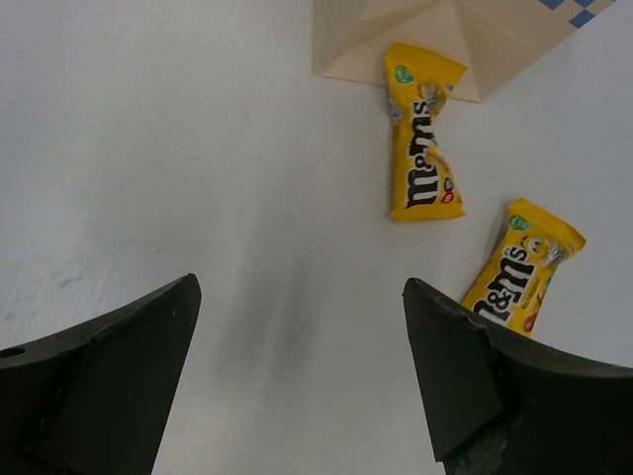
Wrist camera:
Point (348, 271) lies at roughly 29 centimetres from the camera.
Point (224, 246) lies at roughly 26 centimetres from the camera.
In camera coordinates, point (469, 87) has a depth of 31 centimetres.
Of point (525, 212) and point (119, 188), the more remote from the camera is point (525, 212).
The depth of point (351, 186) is 29 centimetres.
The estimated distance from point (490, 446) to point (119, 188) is 25 centimetres.
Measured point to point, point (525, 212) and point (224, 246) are 24 centimetres apart.
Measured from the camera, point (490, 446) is 8 centimetres away.
